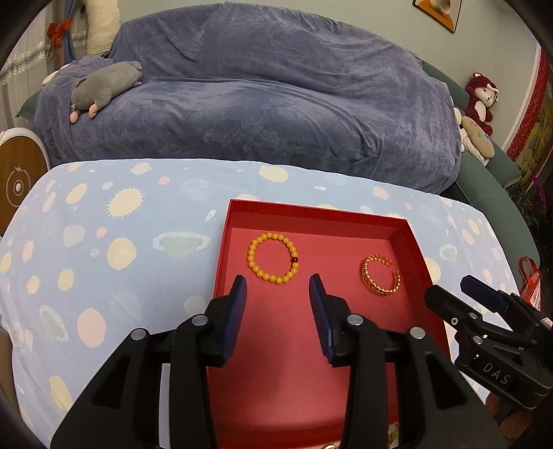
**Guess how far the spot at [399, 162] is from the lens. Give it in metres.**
0.799 m from the camera.

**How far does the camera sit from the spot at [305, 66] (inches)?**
33.7 in, roughly.

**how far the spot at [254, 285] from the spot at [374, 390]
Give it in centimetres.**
Looks like 18.6 cm.

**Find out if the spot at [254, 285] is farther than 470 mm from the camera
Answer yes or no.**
no

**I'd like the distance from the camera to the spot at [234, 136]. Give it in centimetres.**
69.2 cm or so.

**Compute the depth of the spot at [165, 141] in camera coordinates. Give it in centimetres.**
About 66.0 cm from the camera.

